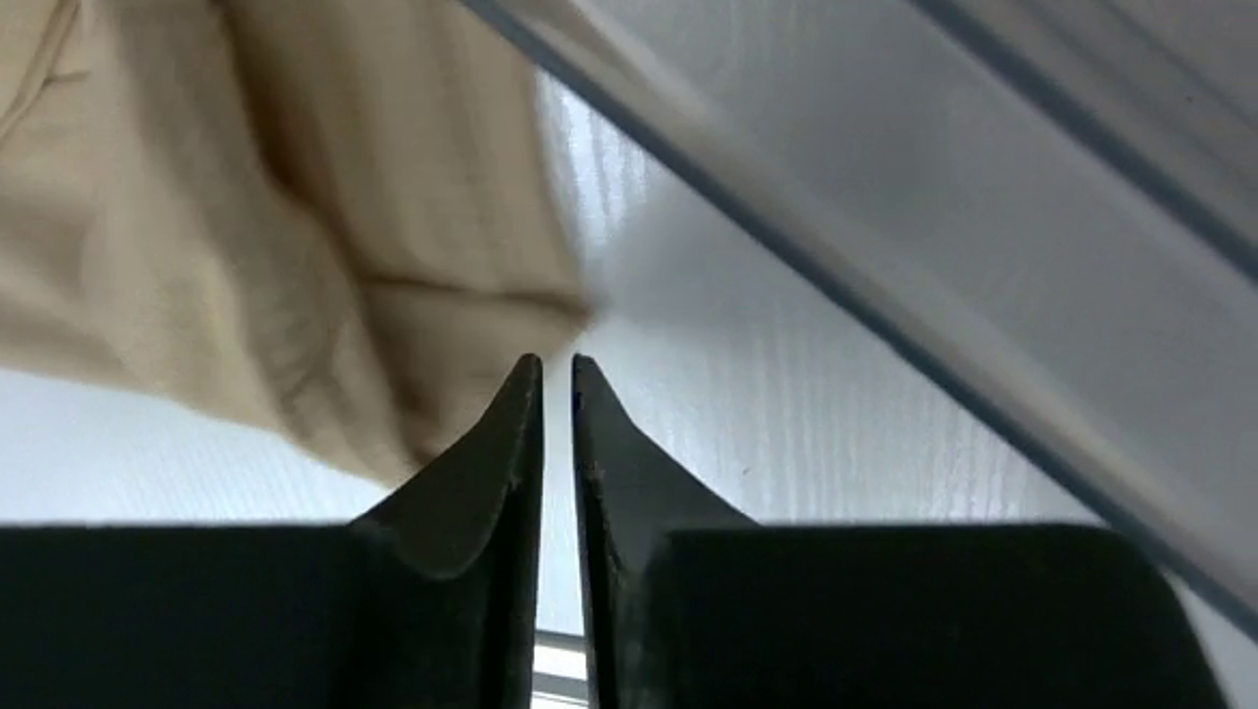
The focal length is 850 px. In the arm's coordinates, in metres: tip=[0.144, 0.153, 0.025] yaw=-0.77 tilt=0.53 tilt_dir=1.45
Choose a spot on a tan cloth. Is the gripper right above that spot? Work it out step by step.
Tan cloth: pixel (207, 162)
Going straight down, the gripper lands at: (582, 330)
Error right in the image ≈ -0.069 m
Error up in the image ≈ 0.032 m
Image right, in the arm's axes = (cos(yaw), sin(yaw)) = (cos(-0.77), sin(-0.77)) = (0.718, -0.696)
Image up, in the arm's axes = (-sin(yaw), cos(yaw)) = (0.696, 0.718)
Move = error right · image right + error up · image up = -0.069 · (0.718, -0.696) + 0.032 · (0.696, 0.718) = (-0.027, 0.071) m
Target = tip + move = (0.144, 0.153) + (-0.027, 0.071) = (0.117, 0.224) m
Distance to move = √((-0.027)² + 0.071²) = 0.076 m
Lined up (within 0.02 m)? 0.076 ≥ 0.02, so no
